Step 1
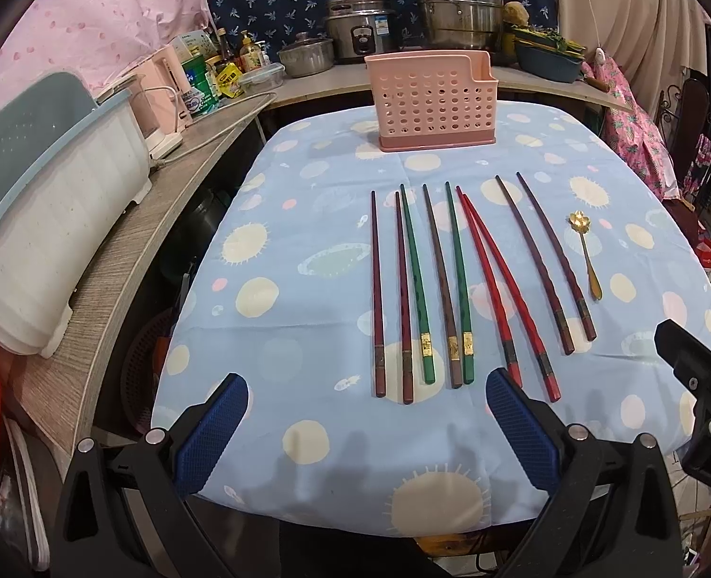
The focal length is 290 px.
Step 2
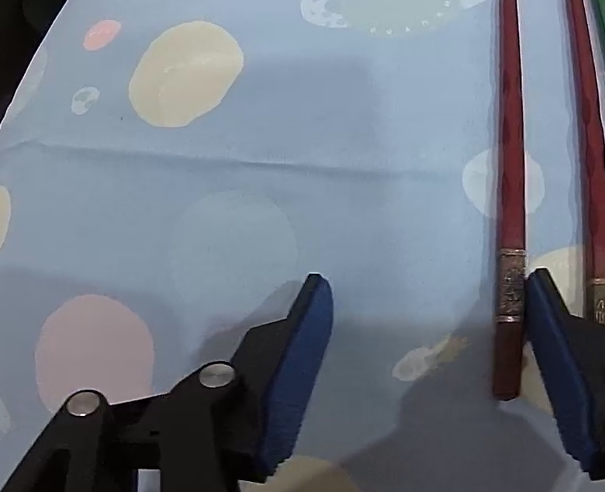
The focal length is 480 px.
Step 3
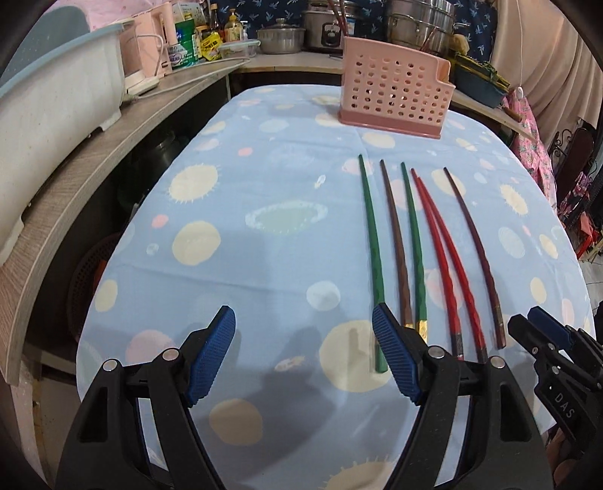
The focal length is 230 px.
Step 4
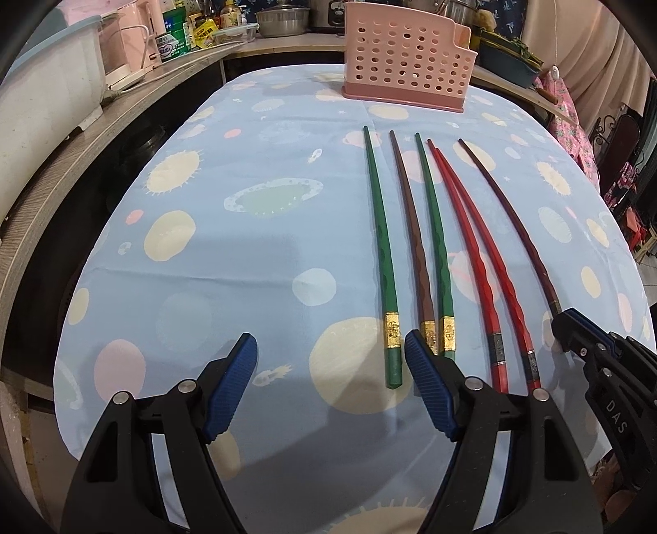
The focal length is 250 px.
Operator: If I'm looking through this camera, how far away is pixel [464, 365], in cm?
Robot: about 11.6 centimeters
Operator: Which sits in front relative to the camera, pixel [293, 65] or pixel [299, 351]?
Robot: pixel [299, 351]
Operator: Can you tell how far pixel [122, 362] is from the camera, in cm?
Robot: about 11.1 centimeters
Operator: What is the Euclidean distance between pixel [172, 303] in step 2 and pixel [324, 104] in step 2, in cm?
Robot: about 7.8 centimeters
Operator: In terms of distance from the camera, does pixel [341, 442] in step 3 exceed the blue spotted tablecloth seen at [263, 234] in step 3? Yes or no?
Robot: no
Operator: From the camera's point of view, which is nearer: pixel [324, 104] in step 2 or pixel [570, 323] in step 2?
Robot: pixel [570, 323] in step 2
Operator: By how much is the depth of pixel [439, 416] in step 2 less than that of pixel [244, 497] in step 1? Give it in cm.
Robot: 5.3 centimeters
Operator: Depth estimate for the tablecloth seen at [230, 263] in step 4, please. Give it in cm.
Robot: about 15.0 centimeters
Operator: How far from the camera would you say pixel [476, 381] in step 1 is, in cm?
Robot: about 19.3 centimeters
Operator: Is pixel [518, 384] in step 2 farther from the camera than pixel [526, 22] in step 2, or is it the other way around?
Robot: pixel [526, 22] in step 2
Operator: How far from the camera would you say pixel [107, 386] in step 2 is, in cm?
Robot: about 13.8 centimeters
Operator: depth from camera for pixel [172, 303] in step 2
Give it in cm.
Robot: about 14.1 centimeters
